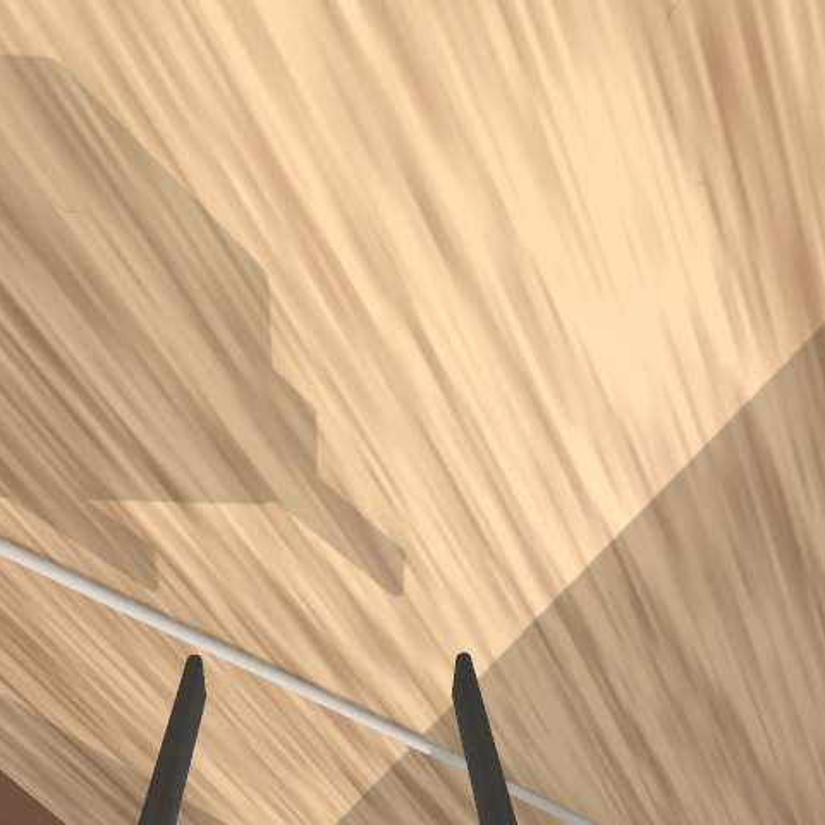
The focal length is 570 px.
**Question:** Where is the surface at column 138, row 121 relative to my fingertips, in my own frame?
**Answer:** 33 mm left; 113 mm up; 21 mm forward

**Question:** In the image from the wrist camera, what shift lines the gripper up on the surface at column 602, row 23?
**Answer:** 48 mm right; 128 mm up

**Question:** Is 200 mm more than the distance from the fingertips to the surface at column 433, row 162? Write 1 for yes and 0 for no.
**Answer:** 1

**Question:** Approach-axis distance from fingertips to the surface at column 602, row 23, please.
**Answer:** 20 mm

